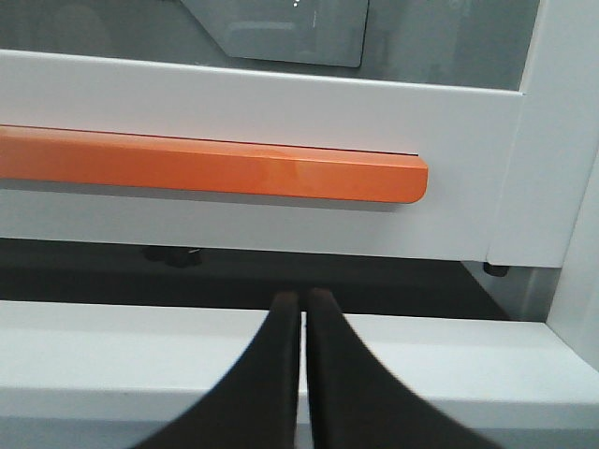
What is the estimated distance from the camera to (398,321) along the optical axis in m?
0.29

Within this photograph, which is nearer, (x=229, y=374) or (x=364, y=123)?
(x=229, y=374)

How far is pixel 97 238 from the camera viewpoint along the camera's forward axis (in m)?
0.26

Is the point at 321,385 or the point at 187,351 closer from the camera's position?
the point at 321,385

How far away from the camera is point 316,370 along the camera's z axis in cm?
8.1

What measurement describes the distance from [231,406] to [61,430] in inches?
8.12

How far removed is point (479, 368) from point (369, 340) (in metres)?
0.06

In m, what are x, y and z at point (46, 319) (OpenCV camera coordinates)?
(-0.138, 0.061, 0.257)

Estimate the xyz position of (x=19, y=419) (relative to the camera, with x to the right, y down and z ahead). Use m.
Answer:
(-0.134, 0.101, 0.223)

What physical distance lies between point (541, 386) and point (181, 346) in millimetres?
189

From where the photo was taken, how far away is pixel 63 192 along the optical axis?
0.25 m

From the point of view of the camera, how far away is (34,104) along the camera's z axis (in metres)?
0.24

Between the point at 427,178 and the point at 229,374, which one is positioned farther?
the point at 427,178

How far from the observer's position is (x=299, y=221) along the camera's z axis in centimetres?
26.2

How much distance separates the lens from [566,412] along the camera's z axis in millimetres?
233

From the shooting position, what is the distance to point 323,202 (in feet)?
0.84

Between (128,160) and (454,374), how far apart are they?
199 mm

